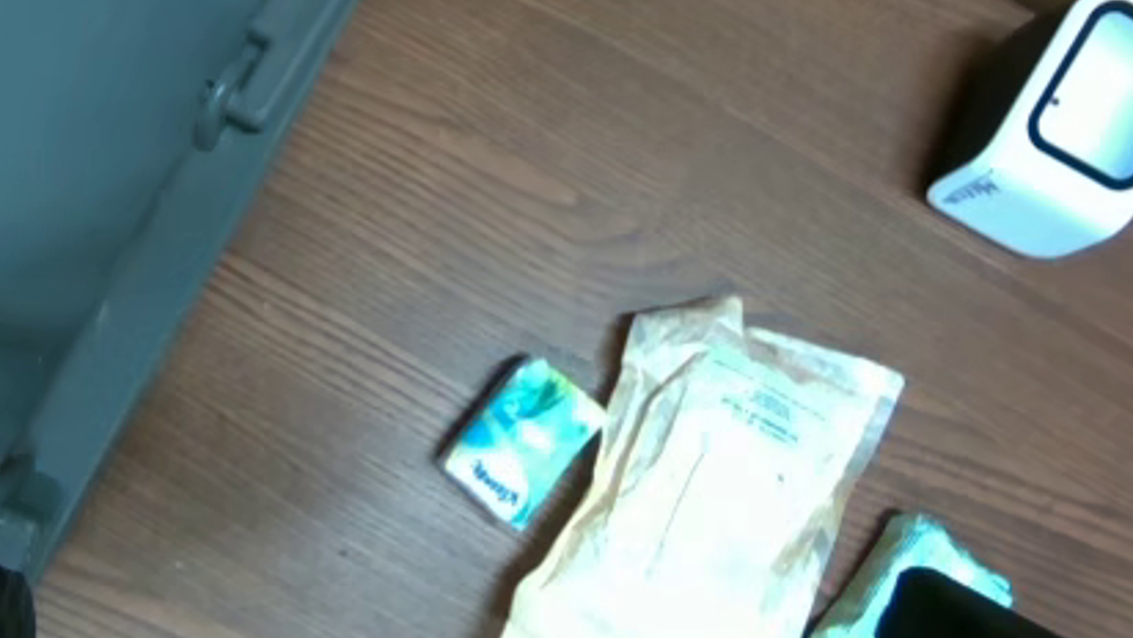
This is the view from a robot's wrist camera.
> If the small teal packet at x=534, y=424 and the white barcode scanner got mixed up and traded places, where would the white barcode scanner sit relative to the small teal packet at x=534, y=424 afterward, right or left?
left
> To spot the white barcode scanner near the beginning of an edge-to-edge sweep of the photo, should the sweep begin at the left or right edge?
right
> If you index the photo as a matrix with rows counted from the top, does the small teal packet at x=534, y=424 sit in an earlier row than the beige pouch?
yes
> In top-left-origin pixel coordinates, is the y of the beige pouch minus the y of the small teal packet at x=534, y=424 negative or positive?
positive
